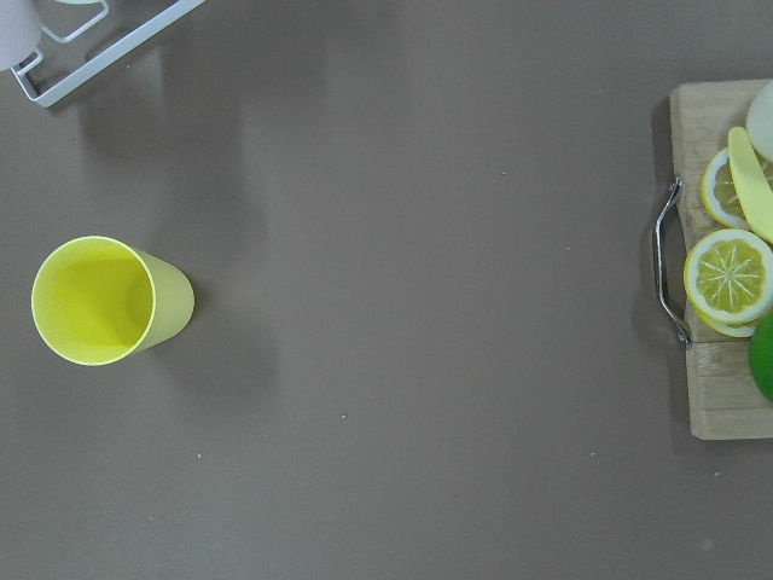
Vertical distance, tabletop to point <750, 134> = 2.7 centimetres
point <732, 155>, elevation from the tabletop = 2.3 centimetres
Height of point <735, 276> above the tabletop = 3.2 centimetres
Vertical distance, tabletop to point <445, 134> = 0.0 centimetres
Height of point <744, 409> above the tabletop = 1.6 centimetres
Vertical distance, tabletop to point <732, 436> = 1.6 centimetres
